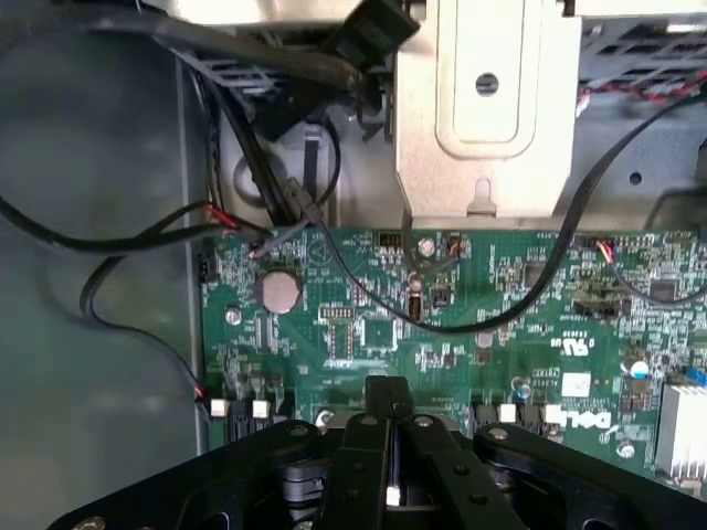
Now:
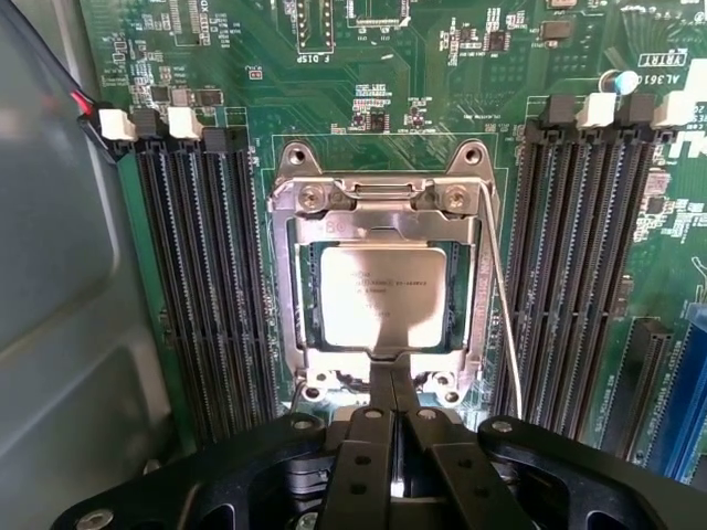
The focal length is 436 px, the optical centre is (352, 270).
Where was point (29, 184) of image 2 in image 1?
[169, 453]
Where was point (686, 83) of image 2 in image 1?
[562, 386]
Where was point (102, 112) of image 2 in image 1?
[213, 401]
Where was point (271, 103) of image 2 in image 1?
[312, 387]
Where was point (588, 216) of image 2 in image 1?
hidden
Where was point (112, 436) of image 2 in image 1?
out of view
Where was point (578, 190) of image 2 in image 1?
hidden
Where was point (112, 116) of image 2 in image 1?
[218, 404]
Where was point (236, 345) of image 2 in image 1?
out of view
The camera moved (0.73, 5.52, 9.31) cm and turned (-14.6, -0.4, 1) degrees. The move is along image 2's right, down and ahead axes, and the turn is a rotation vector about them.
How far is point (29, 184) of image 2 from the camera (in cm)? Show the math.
In image 1: (169, 453)
Lens distortion: small
With the camera's turn undone = (169, 453) rotated by (14.6, 0.4, -1) degrees = (187, 335)
Shift in x = 187 - 29 = 158 px
Pixels from centre = 187 - 352 = -165 px
Depth = (focal length * move right - pixels from centre * move ahead) / shift = (436 * 0.73 - (-165) * 9.31) / 158 = (318.28 - (-1536.15)) / 158 = 1854.43 / 158 = 11.7 cm
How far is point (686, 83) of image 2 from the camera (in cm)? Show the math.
In image 1: (562, 386)
Lens distortion: small
With the camera's turn undone = (562, 386) rotated by (14.6, 0.4, -1) degrees = (560, 269)
Shift in y = 269 - 83 = 186 px
Pixels from centre = 269 - 270 = -1 px
Depth = (focal length * move down - pixels from centre * move ahead) / shift = (436 * 5.52 - (-1) * 9.31) / 186 = (2406.72 - (-9.31)) / 186 = 2416.03 / 186 = 13.0 cm
